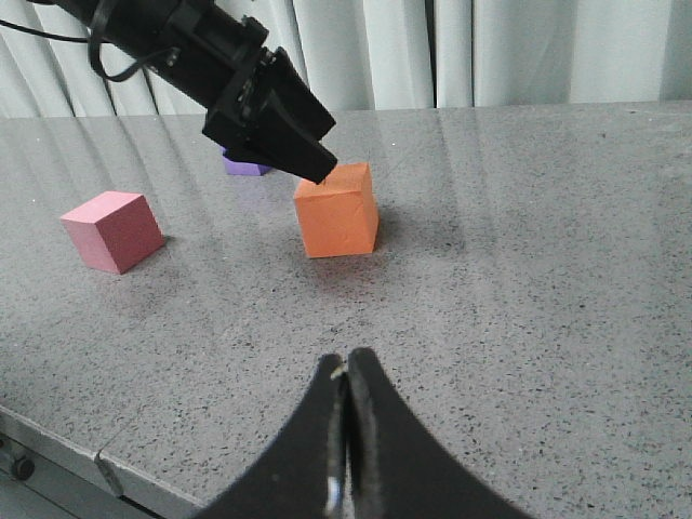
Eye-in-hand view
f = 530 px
How far is the surface at (475, 50) from me, looking through this camera?
[1] 68 cm
[2] 46 cm
Answer: [1] 68 cm
which is nearer, the surface at (186, 132) or the surface at (169, 477)
[1] the surface at (169, 477)
[2] the surface at (186, 132)
Answer: [1] the surface at (169, 477)
Compute the depth of the surface at (577, 475) in camera coordinates.
[1] 24 cm
[2] 11 cm
Answer: [1] 24 cm
The surface at (425, 332) — depth?
[1] 19 cm
[2] 35 cm
[3] 113 cm
[4] 62 cm
Answer: [2] 35 cm
Which is at a greater distance from the camera, the surface at (251, 404) or the surface at (101, 260)?
[1] the surface at (251, 404)
[2] the surface at (101, 260)
Answer: [2] the surface at (101, 260)
